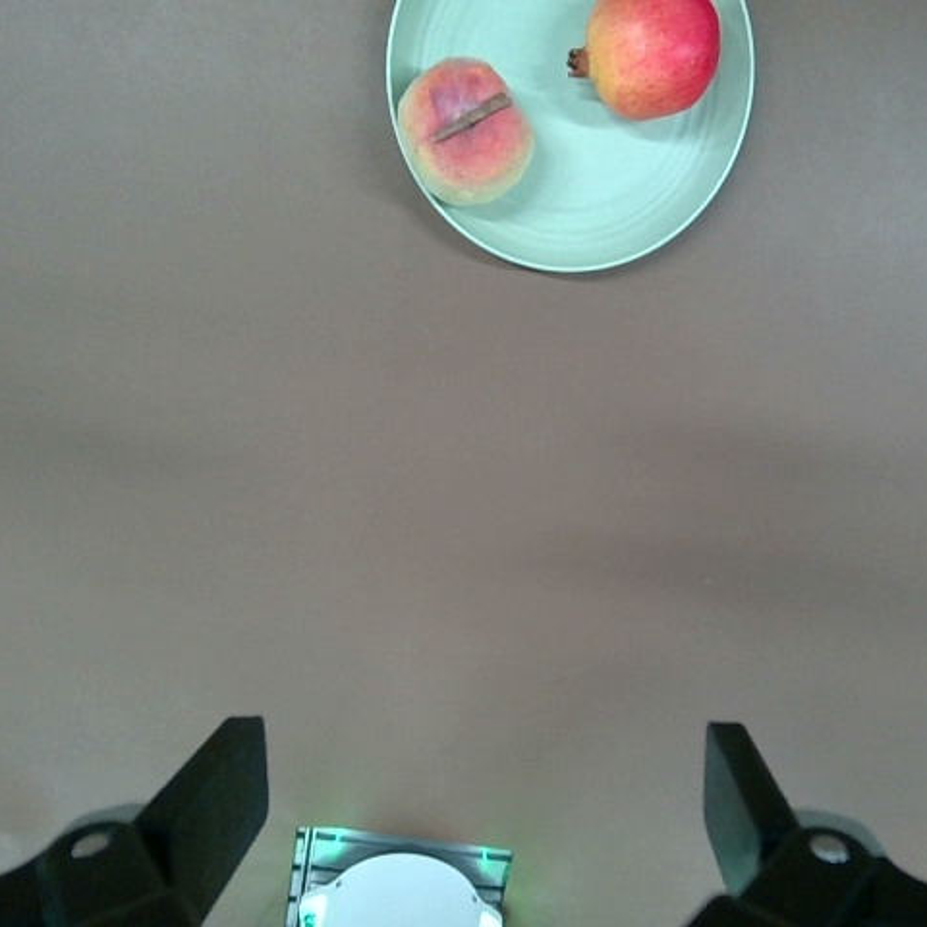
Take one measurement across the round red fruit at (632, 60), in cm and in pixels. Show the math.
Real span ≈ 8.6 cm
Edges: (568, 60), (719, 60)
Apparent span = 719 − 568 = 151 px
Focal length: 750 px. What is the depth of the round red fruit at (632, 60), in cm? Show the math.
Depth = focal length × real span / apparent span = 750 × 8.6 / 151 = 42.7 cm
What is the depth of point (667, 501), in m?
0.572
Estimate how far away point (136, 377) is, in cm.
52.5
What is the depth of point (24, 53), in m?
0.458
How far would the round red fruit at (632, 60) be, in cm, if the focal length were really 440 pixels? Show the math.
Depth = focal length × real span / apparent span = 440 × 8.6 / 151 = 25.1 cm
